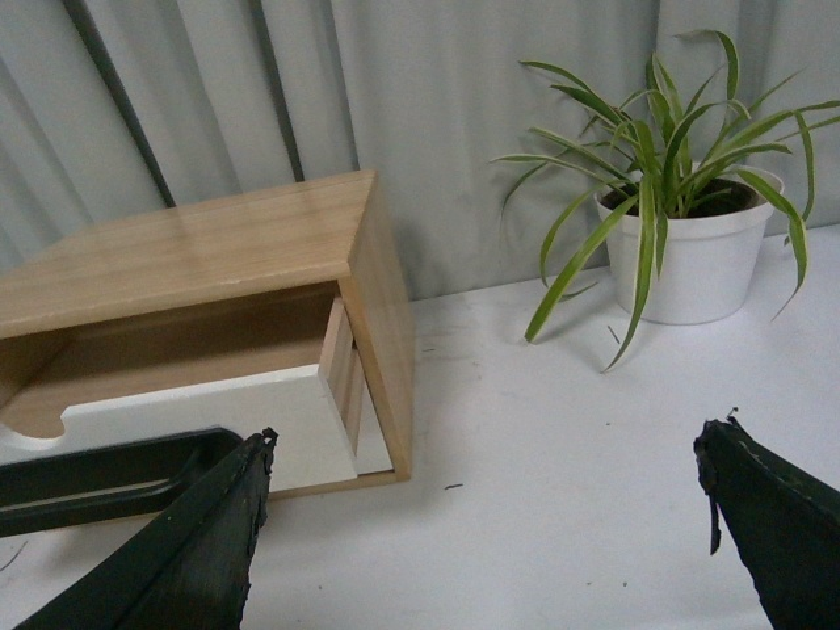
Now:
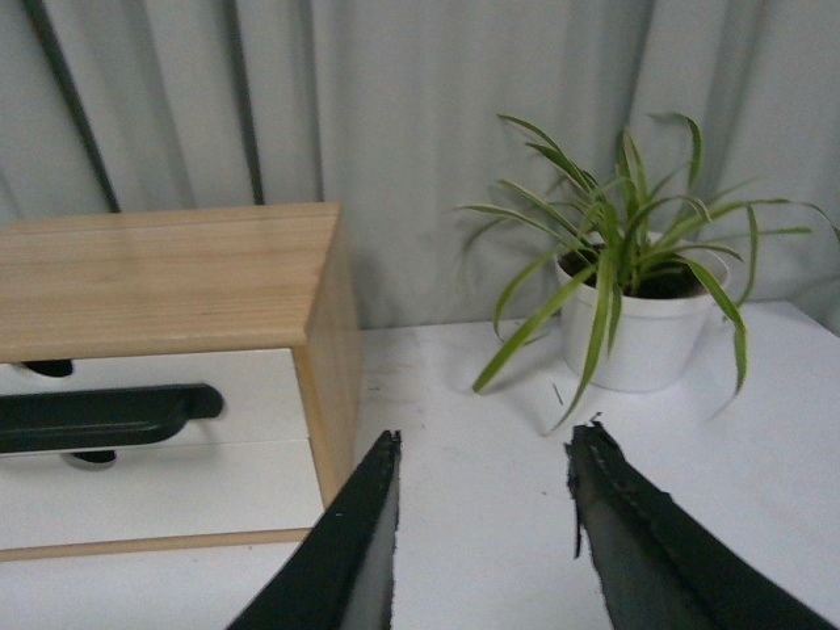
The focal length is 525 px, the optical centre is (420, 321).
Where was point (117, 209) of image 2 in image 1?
[173, 204]
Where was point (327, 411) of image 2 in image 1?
[379, 348]
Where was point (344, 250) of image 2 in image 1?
[383, 211]
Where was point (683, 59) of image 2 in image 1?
out of view
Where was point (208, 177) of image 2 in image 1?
[250, 163]
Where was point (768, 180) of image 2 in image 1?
[818, 86]
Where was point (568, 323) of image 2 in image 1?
[618, 266]
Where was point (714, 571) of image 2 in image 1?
on the gripper
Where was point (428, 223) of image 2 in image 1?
[464, 183]
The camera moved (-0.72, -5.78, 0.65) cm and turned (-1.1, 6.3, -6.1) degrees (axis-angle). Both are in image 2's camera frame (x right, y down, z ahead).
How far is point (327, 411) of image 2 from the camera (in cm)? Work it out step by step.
Match in image 1: (379, 348)
Lens distortion: small
With the camera's turn undone = (379, 348) rotated by (1.1, -6.3, 6.1) degrees = (318, 331)
Parallax in y = 331 - 411 = -80 px
Pixels from centre = 331 - 321 = 10 px
Depth = (focal length × move down - pixels from centre × move ahead) / parallax = (525 × (-5.78) - 10 × 0.65) / (-80) = (-3034.5 - 6.5) / (-80) = -3041 / (-80) = 38.0 cm
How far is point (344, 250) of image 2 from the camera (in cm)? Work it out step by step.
Match in image 1: (383, 211)
Lens distortion: small
With the camera's turn undone = (383, 211) rotated by (1.1, -6.3, 6.1) degrees = (337, 192)
Parallax in y = 192 - 250 = -58 px
Pixels from centre = 192 - 321 = -129 px
Depth = (focal length × move down - pixels from centre × move ahead) / parallax = (525 × (-5.78) - (-129) × 0.65) / (-58) = (-3034.5 - (-83.85)) / (-58) = -2950.65 / (-58) = 50.9 cm
